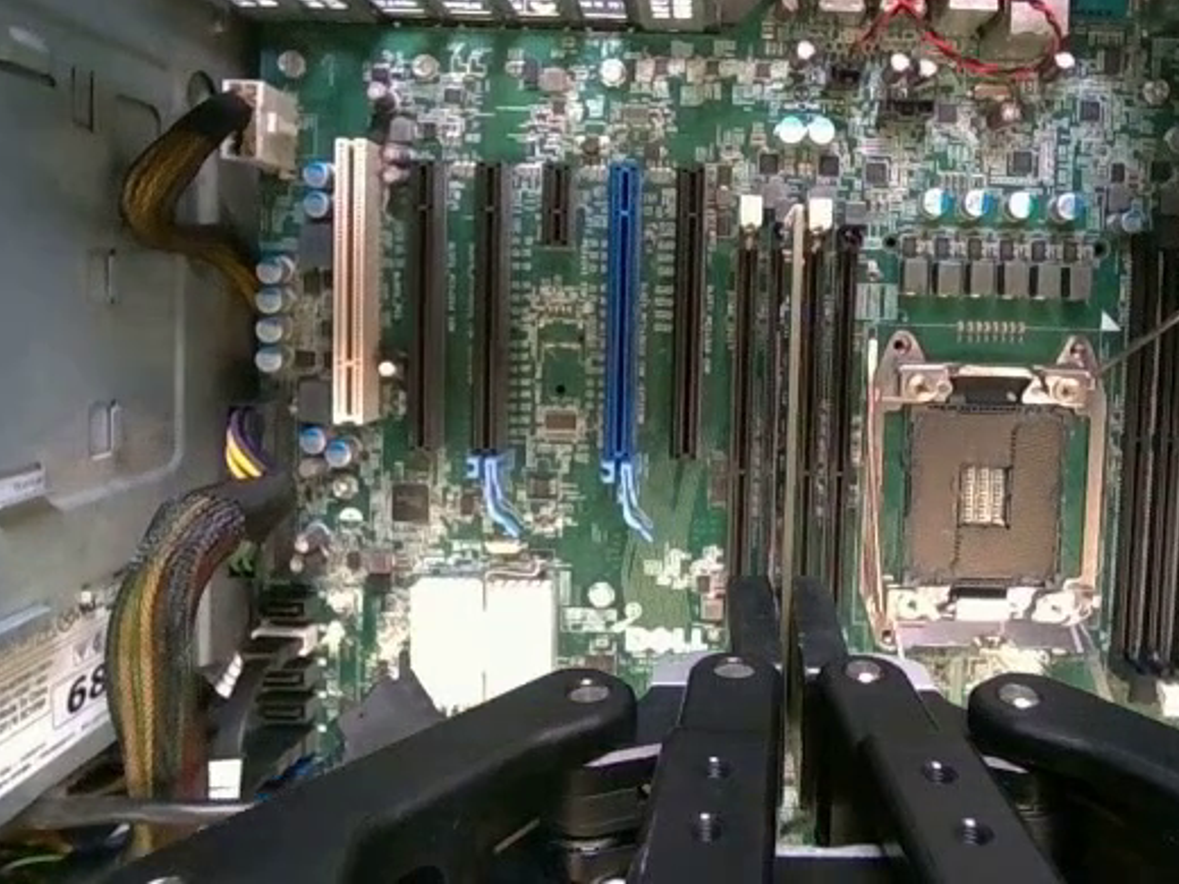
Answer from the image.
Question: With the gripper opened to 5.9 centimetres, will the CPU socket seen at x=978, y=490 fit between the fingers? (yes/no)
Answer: No

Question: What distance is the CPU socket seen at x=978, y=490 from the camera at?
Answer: ~28.2 centimetres

